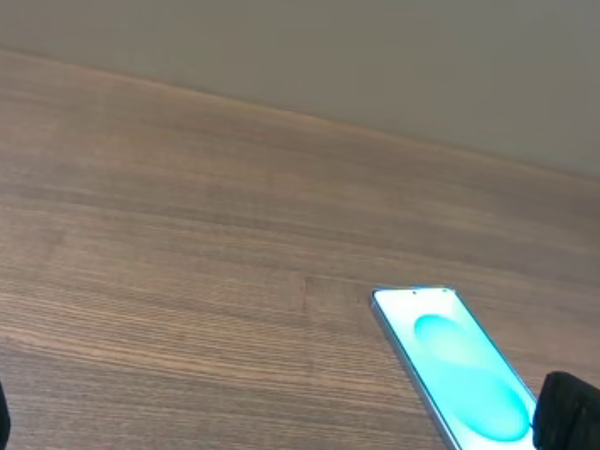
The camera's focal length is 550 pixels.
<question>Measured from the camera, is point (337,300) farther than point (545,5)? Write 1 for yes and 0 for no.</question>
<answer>0</answer>
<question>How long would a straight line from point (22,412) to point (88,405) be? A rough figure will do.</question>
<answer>Around 3 cm</answer>
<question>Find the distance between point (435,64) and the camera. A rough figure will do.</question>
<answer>Around 59 cm</answer>
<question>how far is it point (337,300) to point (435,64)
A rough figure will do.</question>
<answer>Around 34 cm</answer>
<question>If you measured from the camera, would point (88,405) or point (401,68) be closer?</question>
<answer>Point (88,405)</answer>
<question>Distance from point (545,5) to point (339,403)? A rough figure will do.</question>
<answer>Around 47 cm</answer>
